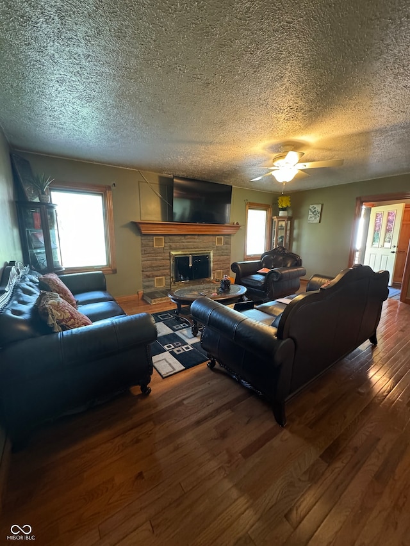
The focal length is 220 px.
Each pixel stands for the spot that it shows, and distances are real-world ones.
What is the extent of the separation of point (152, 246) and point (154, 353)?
2525mm

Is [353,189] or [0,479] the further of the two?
[353,189]

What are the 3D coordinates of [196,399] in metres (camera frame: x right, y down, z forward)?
(-0.07, 1.05, 1.81)

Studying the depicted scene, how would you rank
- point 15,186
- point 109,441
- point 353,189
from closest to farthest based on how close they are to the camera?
1. point 109,441
2. point 15,186
3. point 353,189

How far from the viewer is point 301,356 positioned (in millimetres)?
1576

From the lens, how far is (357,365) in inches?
89.4

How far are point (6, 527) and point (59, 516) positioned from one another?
225mm

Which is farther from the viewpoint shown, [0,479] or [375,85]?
[375,85]

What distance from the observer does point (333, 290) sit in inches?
65.5

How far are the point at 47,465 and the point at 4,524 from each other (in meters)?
0.27

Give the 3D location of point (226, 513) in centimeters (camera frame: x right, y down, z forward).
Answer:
(11, 120, 109)

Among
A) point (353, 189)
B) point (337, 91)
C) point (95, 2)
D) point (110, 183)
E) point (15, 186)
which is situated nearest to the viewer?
point (95, 2)

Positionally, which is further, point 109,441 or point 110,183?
point 110,183

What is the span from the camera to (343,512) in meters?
1.09

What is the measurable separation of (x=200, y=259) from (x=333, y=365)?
3.54 m

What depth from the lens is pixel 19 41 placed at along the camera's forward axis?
128 cm

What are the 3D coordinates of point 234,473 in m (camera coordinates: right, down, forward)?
(0.17, 1.16, 1.26)

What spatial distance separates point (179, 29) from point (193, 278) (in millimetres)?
4092

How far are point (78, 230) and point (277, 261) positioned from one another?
3919mm

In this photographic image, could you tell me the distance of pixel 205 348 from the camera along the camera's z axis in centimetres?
215

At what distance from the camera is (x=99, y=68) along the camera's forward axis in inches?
58.9

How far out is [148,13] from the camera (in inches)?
43.5

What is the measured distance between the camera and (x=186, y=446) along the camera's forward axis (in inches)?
55.9
